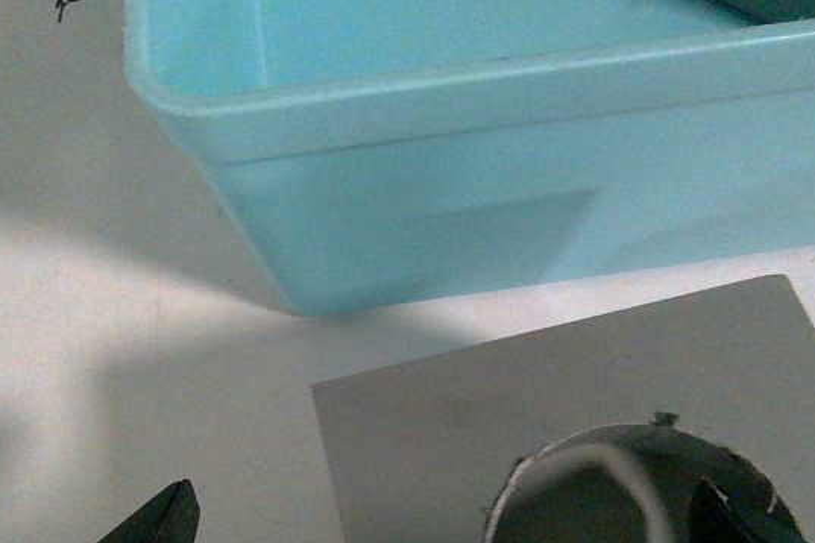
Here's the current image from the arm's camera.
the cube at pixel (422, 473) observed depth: 98 millimetres
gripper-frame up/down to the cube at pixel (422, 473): 5 millimetres up
